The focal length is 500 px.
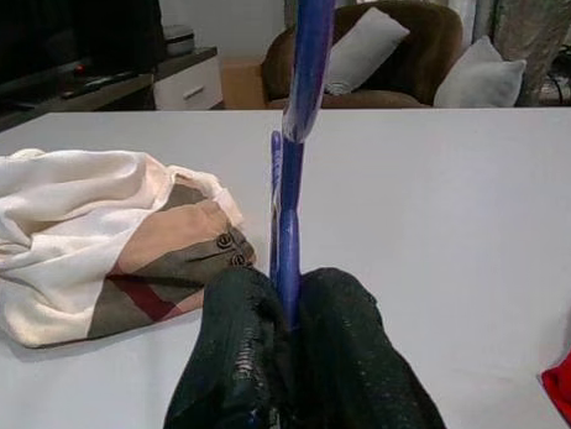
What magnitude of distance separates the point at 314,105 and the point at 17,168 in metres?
0.303

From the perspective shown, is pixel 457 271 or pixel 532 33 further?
pixel 532 33

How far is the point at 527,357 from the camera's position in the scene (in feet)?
0.878

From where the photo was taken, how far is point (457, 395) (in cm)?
24.9

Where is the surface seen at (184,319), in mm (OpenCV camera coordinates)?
(-66, 69, 320)

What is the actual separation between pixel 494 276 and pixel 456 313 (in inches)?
1.95

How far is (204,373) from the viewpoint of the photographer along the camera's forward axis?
65mm

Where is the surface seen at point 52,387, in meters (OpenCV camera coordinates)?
(-0.133, 0.099, 0.271)

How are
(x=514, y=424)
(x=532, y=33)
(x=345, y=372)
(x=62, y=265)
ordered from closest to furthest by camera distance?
(x=345, y=372)
(x=514, y=424)
(x=62, y=265)
(x=532, y=33)

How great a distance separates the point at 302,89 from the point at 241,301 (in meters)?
0.034

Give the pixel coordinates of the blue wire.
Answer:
(292,256)

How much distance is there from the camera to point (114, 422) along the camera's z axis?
0.807 feet

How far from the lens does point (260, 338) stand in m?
0.070

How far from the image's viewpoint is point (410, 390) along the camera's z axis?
0.065 metres

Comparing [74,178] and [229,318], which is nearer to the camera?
[229,318]

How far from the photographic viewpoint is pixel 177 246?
0.325 meters

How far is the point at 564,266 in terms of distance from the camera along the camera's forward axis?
34.1 cm

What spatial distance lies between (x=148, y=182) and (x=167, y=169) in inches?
1.69
